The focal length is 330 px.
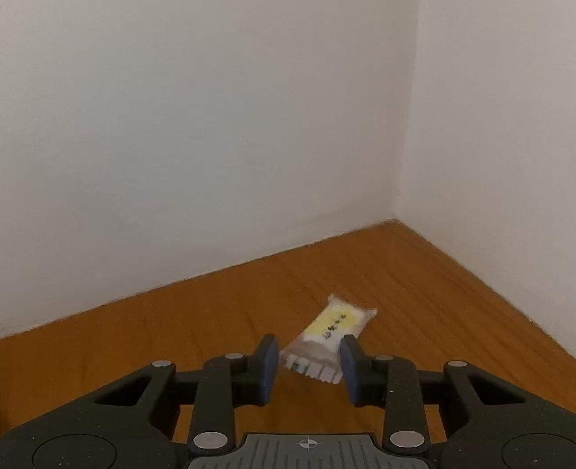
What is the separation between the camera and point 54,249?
0.18 meters

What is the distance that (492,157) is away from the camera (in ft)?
0.62

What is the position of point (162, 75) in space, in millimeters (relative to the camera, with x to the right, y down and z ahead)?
(-75, -95, 174)

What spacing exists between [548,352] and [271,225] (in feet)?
0.73

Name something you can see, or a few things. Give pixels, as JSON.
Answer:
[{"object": "small clear yellow-labelled plastic sachet", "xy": [329, 337]}]

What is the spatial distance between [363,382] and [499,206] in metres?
0.17

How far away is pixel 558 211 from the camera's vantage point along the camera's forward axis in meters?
0.15

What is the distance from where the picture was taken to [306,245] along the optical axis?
271 millimetres

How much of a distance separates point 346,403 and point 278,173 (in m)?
0.16

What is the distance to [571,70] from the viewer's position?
0.12 meters

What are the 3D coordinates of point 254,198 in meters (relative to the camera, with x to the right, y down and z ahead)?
(-0.024, -0.026, 0.242)

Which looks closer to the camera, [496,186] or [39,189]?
[39,189]

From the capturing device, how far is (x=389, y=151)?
0.28 meters

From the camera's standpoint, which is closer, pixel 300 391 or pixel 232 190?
pixel 300 391

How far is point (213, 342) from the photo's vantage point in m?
0.19

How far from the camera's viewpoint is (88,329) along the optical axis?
0.627 feet

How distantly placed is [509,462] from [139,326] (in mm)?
208

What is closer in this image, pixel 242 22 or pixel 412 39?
pixel 242 22
